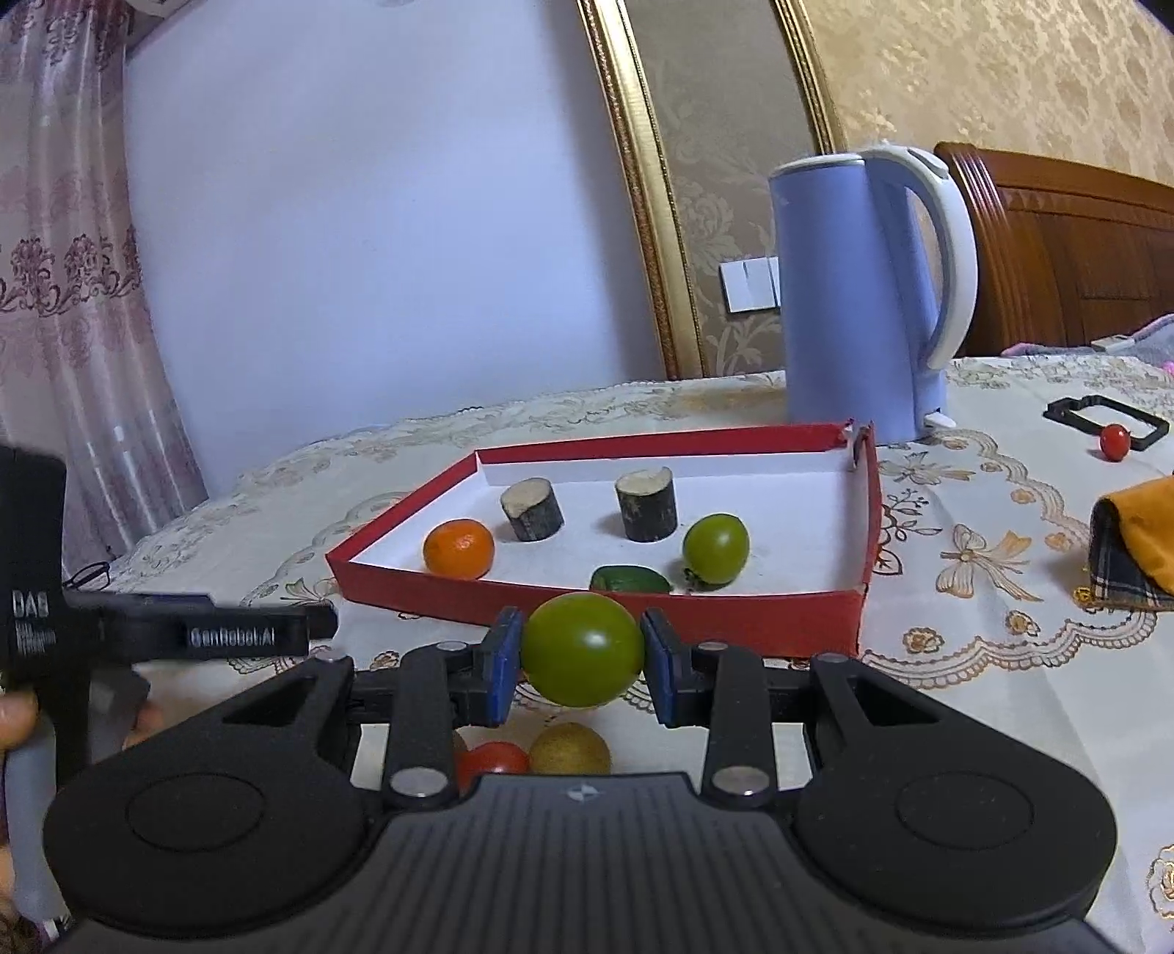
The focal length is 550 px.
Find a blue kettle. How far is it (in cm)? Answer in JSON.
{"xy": [858, 309], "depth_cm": 36.0}
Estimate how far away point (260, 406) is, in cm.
115.9
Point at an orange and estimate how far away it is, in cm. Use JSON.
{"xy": [459, 549], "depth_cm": 32.1}
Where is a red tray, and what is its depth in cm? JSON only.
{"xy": [771, 624], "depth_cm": 20.6}
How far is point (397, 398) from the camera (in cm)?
112.3
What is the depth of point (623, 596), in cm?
22.9
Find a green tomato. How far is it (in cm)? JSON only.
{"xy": [715, 549], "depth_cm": 26.1}
